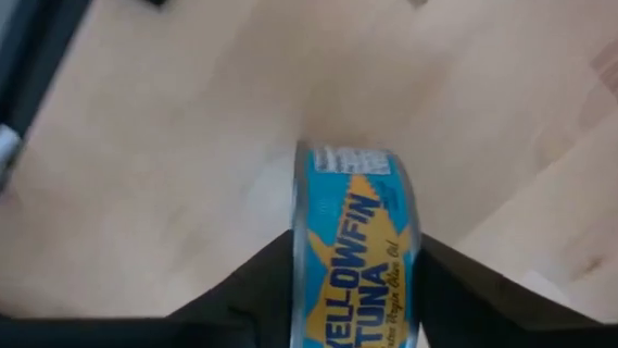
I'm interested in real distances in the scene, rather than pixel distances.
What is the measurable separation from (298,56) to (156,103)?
0.06 m

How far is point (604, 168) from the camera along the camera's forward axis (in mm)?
153

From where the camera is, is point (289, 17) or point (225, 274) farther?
point (225, 274)

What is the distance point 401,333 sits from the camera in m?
0.08

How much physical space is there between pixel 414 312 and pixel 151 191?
0.12 m

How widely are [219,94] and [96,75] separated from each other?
4.6 cm

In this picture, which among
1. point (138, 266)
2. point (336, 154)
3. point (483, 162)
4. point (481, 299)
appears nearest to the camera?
point (481, 299)

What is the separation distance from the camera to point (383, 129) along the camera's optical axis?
0.477 ft

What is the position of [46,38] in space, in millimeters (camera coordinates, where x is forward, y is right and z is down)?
(130, -94, -48)

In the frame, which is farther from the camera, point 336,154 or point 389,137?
point 389,137

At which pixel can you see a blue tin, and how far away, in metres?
(355, 260), 0.084 metres

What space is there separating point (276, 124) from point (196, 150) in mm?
36

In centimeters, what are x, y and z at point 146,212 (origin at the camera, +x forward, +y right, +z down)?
(16.3, -7.4, 1.8)

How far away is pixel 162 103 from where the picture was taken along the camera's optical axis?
0.14m

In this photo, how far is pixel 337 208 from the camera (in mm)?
88

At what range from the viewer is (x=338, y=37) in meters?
0.13

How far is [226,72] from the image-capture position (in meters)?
0.14

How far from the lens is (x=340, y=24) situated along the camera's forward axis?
128 millimetres
